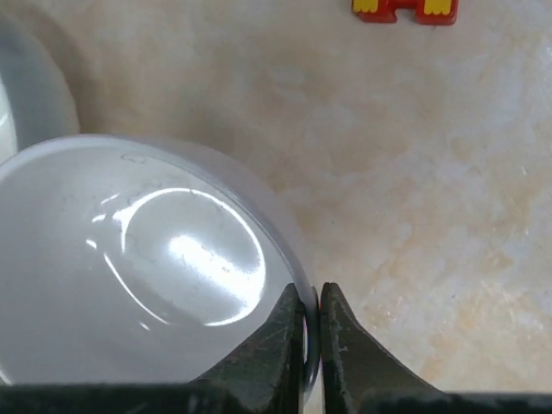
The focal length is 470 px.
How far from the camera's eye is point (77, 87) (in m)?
0.246

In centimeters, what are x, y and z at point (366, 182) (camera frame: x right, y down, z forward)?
(3.9, -1.0, 20.0)

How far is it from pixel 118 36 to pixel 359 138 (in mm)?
123

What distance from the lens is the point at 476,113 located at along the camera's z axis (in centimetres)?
17.7

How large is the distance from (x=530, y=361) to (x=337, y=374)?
0.153 meters

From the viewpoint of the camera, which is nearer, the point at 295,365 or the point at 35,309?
the point at 295,365

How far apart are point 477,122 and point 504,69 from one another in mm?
22

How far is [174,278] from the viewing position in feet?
0.604

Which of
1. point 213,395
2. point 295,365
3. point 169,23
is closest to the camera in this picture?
point 213,395

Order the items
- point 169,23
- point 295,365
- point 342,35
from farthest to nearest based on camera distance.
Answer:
point 169,23 → point 342,35 → point 295,365

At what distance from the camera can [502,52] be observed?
16.9cm

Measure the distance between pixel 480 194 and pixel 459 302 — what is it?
0.048m

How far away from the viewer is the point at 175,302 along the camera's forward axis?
0.610 feet

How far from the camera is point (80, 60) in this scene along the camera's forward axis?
242mm

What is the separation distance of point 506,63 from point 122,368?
180mm

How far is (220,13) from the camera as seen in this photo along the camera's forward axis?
0.684 feet

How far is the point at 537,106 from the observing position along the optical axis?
16.8cm

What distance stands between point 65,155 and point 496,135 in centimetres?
15.0

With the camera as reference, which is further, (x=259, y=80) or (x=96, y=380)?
(x=259, y=80)

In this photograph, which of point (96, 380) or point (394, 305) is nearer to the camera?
point (96, 380)

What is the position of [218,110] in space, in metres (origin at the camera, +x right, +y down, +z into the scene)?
(-0.025, -0.043, 0.219)

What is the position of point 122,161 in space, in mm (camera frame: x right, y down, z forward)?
(-48, -14, 157)

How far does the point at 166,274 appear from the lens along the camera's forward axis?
0.184 m
